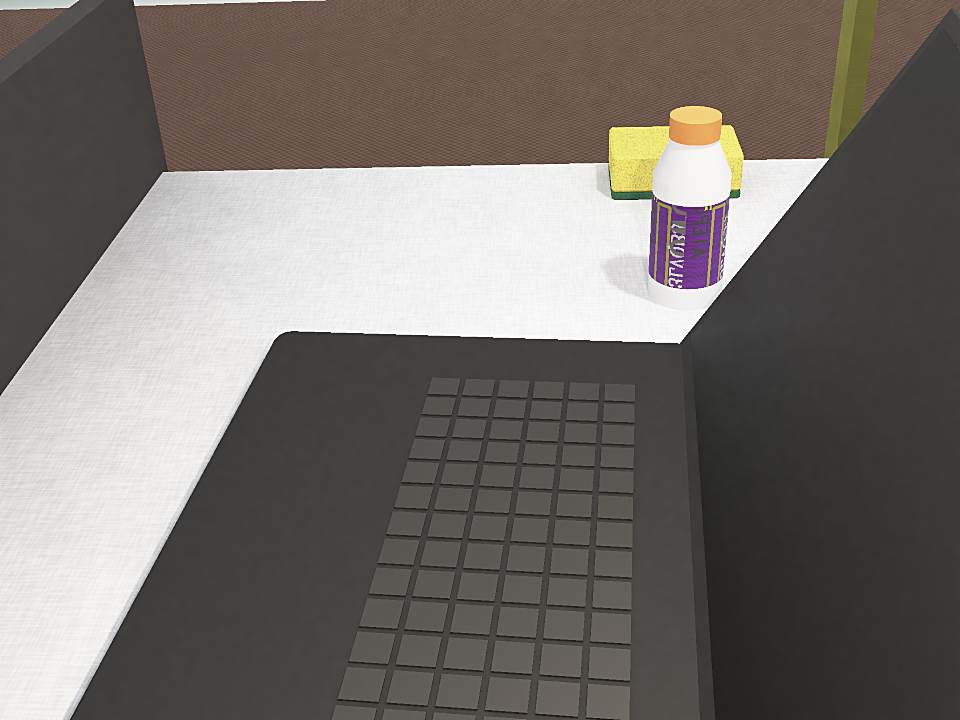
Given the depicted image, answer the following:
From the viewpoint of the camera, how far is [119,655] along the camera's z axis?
1.482ft

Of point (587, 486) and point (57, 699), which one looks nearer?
point (57, 699)

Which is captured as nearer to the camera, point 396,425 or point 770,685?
point 770,685

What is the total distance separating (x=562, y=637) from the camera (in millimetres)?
449

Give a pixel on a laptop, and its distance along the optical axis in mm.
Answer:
(604, 494), 525 mm

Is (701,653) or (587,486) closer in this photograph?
(701,653)

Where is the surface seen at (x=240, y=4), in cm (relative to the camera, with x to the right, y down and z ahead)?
(-106.7, -158.4, 496.0)

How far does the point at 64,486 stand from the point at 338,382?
0.151m

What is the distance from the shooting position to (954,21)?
1.682ft

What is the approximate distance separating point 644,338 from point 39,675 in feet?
1.234

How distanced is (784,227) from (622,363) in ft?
0.375

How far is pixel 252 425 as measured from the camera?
0.585 metres

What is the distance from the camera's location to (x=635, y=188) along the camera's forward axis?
0.828 metres

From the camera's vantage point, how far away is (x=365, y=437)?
57.2 cm

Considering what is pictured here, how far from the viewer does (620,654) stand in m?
0.440

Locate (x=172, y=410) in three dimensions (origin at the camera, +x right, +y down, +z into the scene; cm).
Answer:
(-17.2, 2.8, 62.1)

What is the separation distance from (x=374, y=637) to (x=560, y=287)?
328 mm

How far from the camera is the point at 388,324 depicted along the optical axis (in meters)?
0.692
